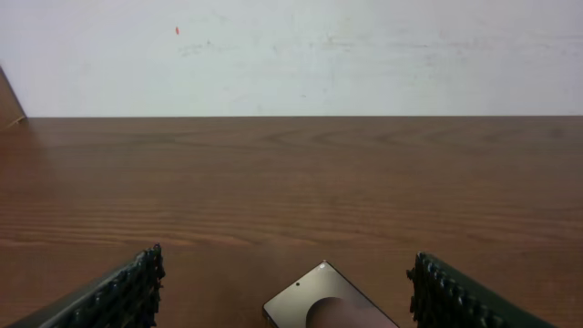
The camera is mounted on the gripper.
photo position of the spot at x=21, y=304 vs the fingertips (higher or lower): lower
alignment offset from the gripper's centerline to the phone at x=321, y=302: right by 0.024 m, then down by 0.146 m
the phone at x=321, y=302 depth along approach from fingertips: 0.105 m
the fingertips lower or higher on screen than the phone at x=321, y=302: higher
